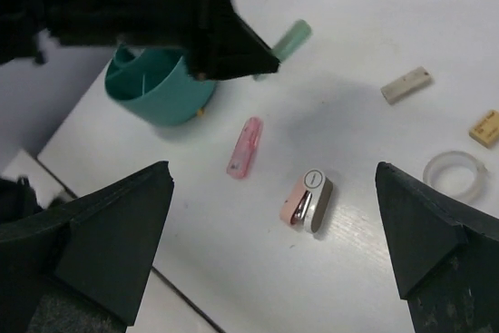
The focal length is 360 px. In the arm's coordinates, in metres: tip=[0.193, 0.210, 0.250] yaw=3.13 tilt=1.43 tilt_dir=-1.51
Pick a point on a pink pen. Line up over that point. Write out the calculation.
Pink pen: pixel (247, 144)
Spot straight below the gripper: (394, 265)
Error right in the image ≈ -0.160 m
Error up in the image ≈ 0.157 m
Image right, in the arm's axes = (cos(yaw), sin(yaw)) = (cos(3.13), sin(3.13)) = (-1.000, 0.012)
Image up, in the arm's axes = (-sin(yaw), cos(yaw)) = (-0.012, -1.000)
Move = error right × image right + error up × image up = -0.160 × (-1.000, 0.012) + 0.157 × (-0.012, -1.000) = (0.158, -0.159) m
New position = tip + move = (0.193, 0.210) + (0.158, -0.159) = (0.351, 0.051) m
Distance to move = √(0.158² + (-0.159)²) = 0.224 m
Lined up before moving (within 0.02 m)? 0.224 ≥ 0.02, so no
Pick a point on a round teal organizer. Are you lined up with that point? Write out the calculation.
Round teal organizer: pixel (150, 83)
Spot straight below the gripper: (394, 265)
Error right in the image ≈ -0.276 m
Error up in the image ≈ 0.242 m
Image right, in the arm's axes = (cos(yaw), sin(yaw)) = (cos(3.13), sin(3.13)) = (-1.000, 0.012)
Image up, in the arm's axes = (-sin(yaw), cos(yaw)) = (-0.012, -1.000)
Move = error right × image right + error up × image up = -0.276 × (-1.000, 0.012) + 0.242 × (-0.012, -1.000) = (0.273, -0.245) m
New position = tip + move = (0.193, 0.210) + (0.273, -0.245) = (0.466, -0.035) m
Distance to move = √(0.273² + (-0.245)²) = 0.367 m
Lined up (within 0.02 m)? 0.367 ≥ 0.02, so no
